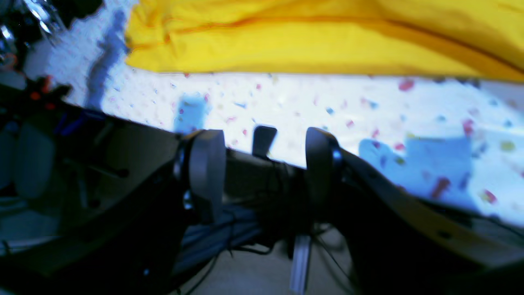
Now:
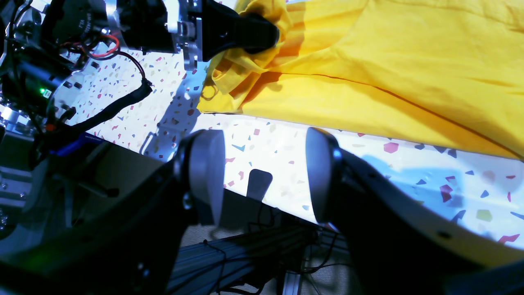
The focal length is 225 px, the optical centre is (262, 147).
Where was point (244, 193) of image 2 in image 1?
[249, 151]
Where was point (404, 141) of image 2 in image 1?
[422, 76]
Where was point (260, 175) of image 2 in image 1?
[265, 133]
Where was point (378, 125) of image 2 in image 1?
[390, 63]
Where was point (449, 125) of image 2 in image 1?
[472, 53]
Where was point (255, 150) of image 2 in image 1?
[258, 105]
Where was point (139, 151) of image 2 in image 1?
[139, 121]
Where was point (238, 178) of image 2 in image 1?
[242, 137]
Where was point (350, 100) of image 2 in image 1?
[358, 39]
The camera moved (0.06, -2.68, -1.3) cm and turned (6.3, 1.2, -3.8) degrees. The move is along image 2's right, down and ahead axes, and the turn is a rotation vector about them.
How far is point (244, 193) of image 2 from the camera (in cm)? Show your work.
Match in image 1: (249, 151)
Lens distortion: small
Without the rotation = (249, 151) rotated by (-6.3, -1.2, 3.8) degrees = (243, 175)
Shift in y = 175 - 193 = -18 px
Pixels from centre = 175 - 147 = 28 px
Depth = (focal length × move down - pixels from centre × move ahead) / shift = (225 × (-2.68) - 28 × (-1.3)) / (-18) = (-603 - (-36.4)) / (-18) = -566.6 / (-18) = 31.5 cm
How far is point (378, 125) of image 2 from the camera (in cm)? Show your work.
Match in image 1: (390, 63)
Lens distortion: small
Without the rotation = (390, 63) rotated by (-6.3, -1.2, 3.8) degrees = (384, 99)
Shift in y = 99 - 125 = -26 px
Pixels from centre = 99 - 147 = -48 px
Depth = (focal length × move down - pixels from centre × move ahead) / shift = (225 × (-2.68) - (-48) × (-1.3)) / (-26) = (-603 - 62.4) / (-26) = -665.4 / (-26) = 25.6 cm
